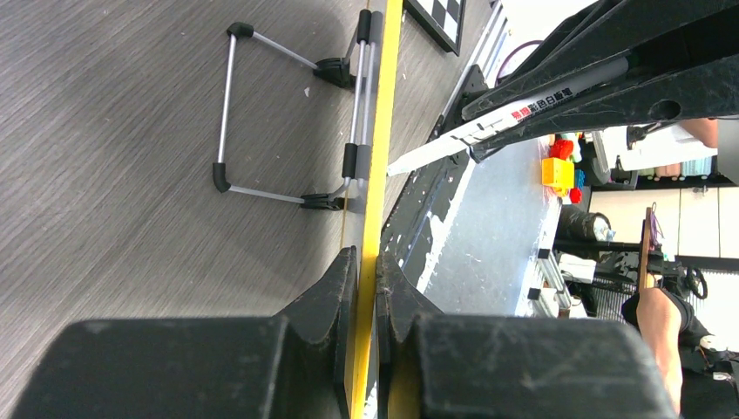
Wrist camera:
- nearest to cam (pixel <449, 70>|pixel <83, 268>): pixel <83, 268>
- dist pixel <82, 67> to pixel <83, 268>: 13.9 centimeters
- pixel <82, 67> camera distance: 25.8 centimeters
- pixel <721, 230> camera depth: 319.2 centimeters
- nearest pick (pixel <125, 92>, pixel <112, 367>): pixel <112, 367>
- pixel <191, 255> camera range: 31.2 centimeters
